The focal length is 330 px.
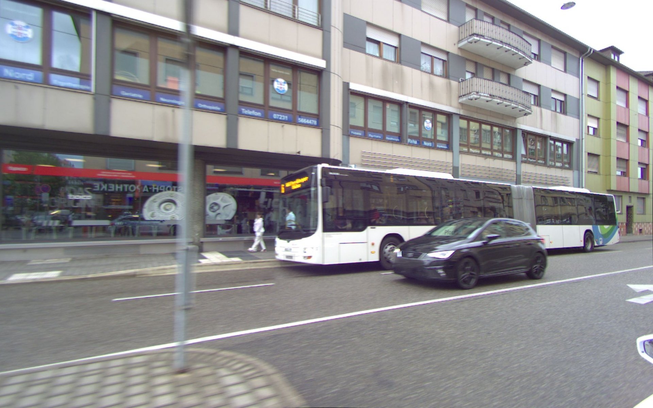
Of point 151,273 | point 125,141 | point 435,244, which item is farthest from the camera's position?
point 125,141

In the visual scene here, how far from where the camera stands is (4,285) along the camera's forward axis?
24.6 feet

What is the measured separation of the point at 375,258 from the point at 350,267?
47.2 inches

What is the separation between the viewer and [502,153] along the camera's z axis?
2157 cm

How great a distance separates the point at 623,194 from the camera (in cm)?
3001

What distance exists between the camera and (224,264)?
32.7 feet

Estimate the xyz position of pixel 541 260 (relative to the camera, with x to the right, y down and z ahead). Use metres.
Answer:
(5.22, 1.29, 8.24)

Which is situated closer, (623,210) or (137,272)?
(137,272)

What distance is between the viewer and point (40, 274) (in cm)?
852

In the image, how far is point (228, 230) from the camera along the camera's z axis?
15.3 meters

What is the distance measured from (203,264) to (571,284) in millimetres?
9365

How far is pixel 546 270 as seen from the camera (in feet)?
26.6

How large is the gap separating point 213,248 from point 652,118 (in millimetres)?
44520

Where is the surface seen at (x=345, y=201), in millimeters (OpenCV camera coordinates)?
(498, -143, 10039)

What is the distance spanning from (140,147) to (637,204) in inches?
1636

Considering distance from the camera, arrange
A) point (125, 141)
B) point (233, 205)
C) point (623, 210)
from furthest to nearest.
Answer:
point (623, 210)
point (233, 205)
point (125, 141)

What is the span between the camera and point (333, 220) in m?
9.49

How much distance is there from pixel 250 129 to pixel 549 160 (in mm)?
26086

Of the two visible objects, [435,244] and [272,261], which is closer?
[435,244]

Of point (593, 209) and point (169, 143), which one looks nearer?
point (169, 143)

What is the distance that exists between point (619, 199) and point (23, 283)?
39518mm

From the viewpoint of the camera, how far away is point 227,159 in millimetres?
12162

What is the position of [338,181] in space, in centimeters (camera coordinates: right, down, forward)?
(24, -64, 867)
